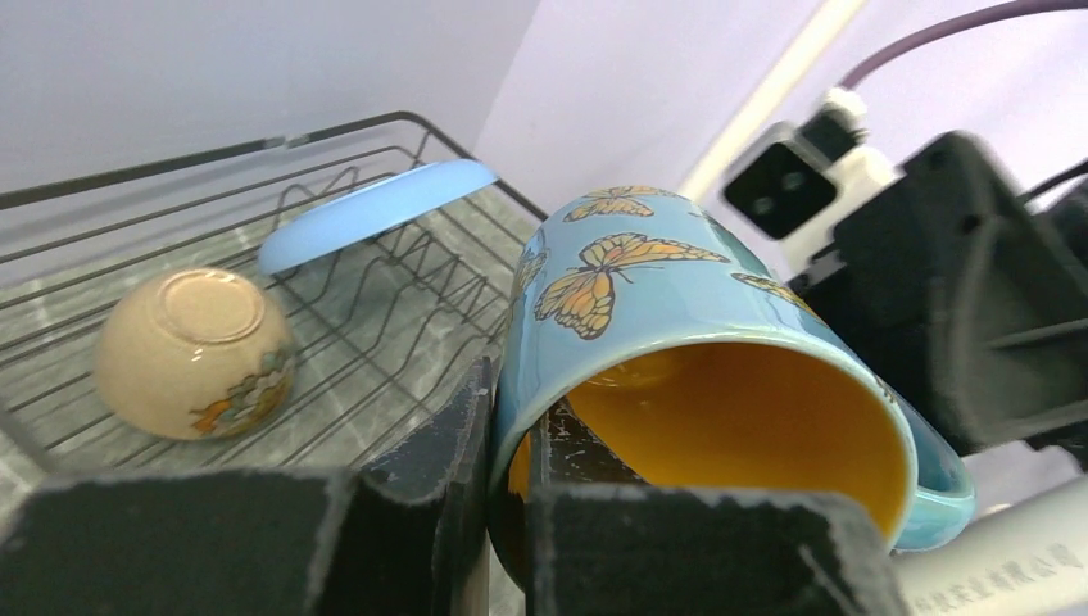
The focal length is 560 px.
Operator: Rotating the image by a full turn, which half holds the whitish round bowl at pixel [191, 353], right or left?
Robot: Left
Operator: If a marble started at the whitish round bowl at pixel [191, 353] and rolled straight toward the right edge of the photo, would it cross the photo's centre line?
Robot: Yes
